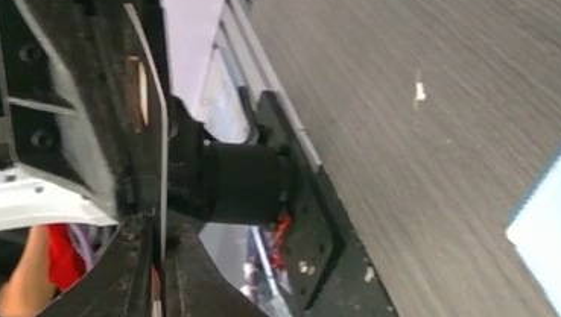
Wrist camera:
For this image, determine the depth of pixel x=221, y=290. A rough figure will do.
4 inches.
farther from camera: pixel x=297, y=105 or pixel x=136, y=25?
Pixel x=297, y=105.
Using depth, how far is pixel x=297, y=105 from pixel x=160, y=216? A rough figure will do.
15 inches.
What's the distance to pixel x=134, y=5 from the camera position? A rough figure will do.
8 inches.
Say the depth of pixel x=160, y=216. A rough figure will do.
6 inches.
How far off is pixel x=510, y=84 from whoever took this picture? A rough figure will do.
12 inches.
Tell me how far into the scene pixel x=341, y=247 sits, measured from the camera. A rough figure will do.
17 inches.
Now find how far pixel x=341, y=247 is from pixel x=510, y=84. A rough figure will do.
7 inches.
